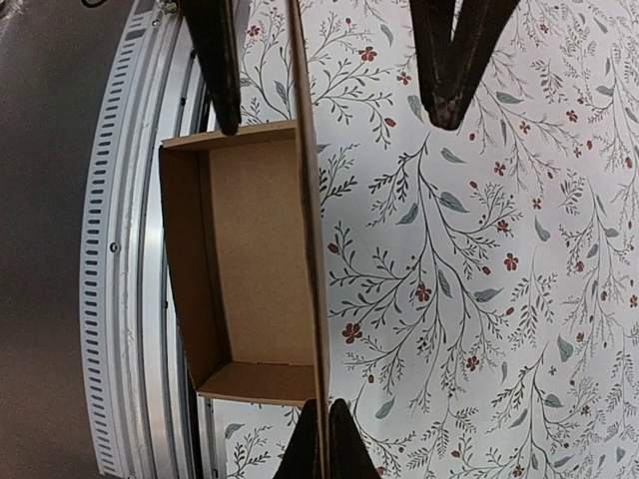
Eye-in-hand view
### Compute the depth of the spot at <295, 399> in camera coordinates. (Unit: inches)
8 in

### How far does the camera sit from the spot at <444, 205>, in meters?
0.30 m

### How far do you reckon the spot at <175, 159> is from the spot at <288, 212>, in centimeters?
9 cm

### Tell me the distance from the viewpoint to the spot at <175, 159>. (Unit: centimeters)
21 cm

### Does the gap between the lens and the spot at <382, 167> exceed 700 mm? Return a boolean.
false

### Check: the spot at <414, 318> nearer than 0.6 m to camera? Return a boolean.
true

